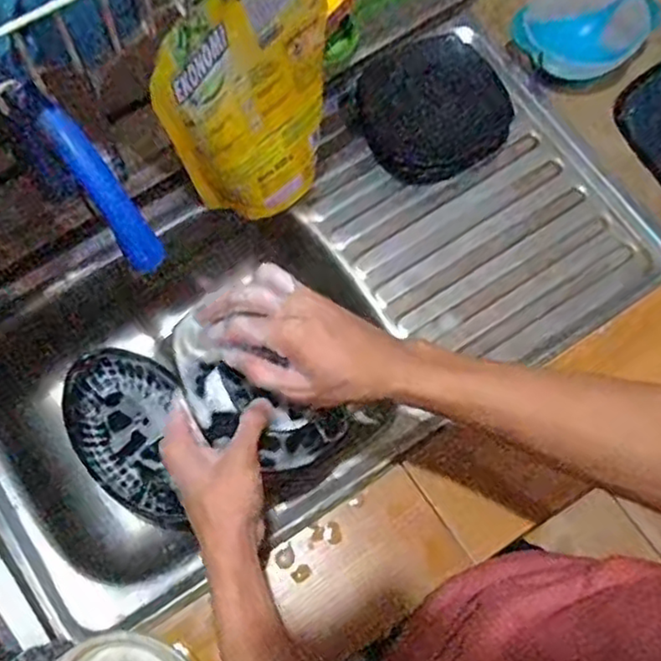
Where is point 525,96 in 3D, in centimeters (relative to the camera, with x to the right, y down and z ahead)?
(21.0, -25.0, 79.1)

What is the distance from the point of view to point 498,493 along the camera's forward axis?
0.634 meters

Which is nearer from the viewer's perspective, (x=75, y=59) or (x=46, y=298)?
(x=75, y=59)

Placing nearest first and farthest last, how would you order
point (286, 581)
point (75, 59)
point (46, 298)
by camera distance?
point (286, 581)
point (75, 59)
point (46, 298)

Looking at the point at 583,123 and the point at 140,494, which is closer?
the point at 140,494

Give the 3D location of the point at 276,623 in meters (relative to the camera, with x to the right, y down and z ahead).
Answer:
(-0.036, 0.198, 0.422)

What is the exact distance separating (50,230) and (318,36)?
0.336m

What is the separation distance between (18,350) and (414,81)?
0.513 m

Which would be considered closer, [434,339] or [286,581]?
[286,581]

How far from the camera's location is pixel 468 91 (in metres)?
0.759

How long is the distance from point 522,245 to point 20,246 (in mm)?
536

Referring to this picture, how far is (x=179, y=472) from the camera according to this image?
451 mm

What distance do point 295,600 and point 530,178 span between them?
51.4 centimetres

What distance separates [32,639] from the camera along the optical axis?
0.539 meters

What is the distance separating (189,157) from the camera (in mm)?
642

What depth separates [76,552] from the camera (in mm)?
675

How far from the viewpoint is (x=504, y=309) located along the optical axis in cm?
72.5

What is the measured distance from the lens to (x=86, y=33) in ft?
2.110

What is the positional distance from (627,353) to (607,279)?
84 mm

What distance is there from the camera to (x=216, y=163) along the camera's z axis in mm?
649

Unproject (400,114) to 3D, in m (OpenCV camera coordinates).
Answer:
(0.072, -0.227, 0.760)

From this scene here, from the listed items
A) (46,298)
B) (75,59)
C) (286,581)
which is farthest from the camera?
(46,298)

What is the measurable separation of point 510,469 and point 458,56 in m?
0.434
